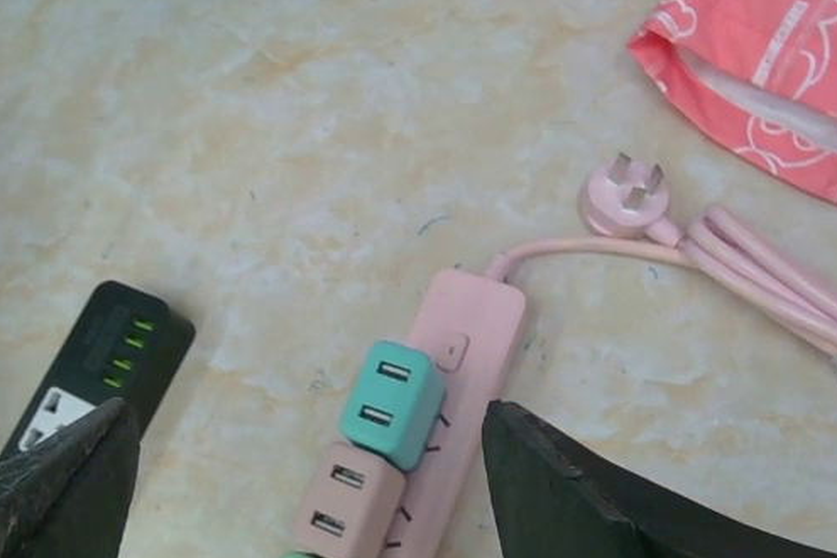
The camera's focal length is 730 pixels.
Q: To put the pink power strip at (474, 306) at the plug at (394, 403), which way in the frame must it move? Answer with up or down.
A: down
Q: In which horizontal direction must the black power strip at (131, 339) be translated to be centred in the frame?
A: right
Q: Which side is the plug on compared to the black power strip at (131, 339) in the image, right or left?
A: right
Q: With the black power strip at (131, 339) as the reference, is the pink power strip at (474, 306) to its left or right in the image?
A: right
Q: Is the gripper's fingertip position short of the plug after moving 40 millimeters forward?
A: yes
